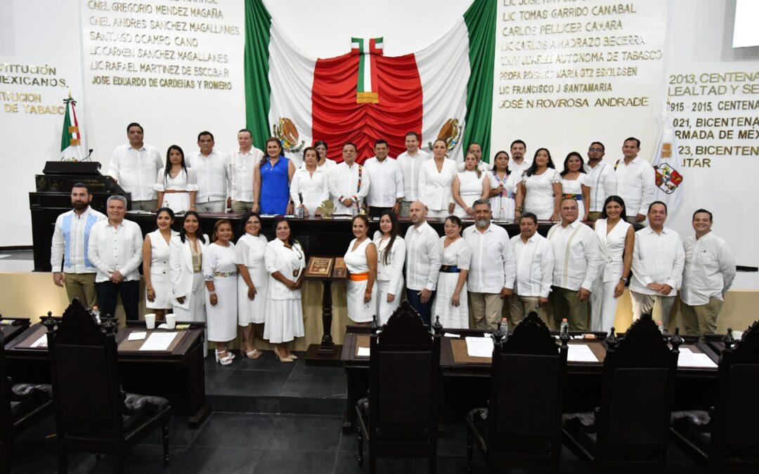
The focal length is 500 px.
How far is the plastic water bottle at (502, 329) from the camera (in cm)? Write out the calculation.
Edge pixels: (503, 317), (501, 340)
Actual size ≈ 16.7 cm
Apparent size = √((503 - 501)² + (340 - 317)²) = 23 px
Depth = focal length × actual size / apparent size = 500 × 16.7 / 23 = 363.0 cm
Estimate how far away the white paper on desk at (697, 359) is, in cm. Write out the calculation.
Edge pixels: (677, 363), (717, 365)
Actual size ≈ 28.9 cm
Apparent size = √((717 - 677)² + (365 - 363)²) = 40 px
Depth = focal length × actual size / apparent size = 500 × 28.9 / 40 = 361.2 cm
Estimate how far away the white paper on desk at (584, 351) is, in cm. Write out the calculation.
Edge pixels: (567, 360), (598, 360)
Actual size ≈ 23.0 cm
Apparent size = 598 - 567 = 31 px
Depth = focal length × actual size / apparent size = 500 × 23.0 / 31 = 371.0 cm
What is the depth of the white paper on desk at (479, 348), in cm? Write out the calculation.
Edge pixels: (466, 347), (493, 347)
Actual size ≈ 20.2 cm
Apparent size = 493 - 466 = 27 px
Depth = focal length × actual size / apparent size = 500 × 20.2 / 27 = 374.1 cm
